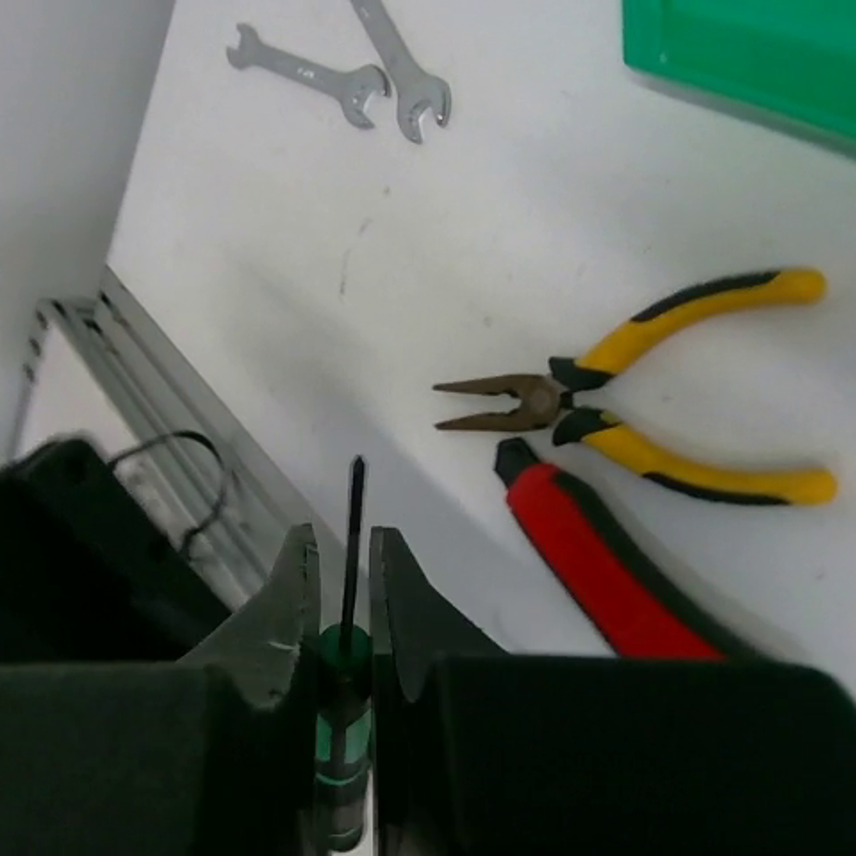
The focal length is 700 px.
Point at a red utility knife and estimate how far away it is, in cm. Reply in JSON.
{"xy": [625, 596], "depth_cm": 24.9}
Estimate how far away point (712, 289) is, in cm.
23.0
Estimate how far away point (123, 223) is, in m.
0.543
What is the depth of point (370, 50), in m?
0.351
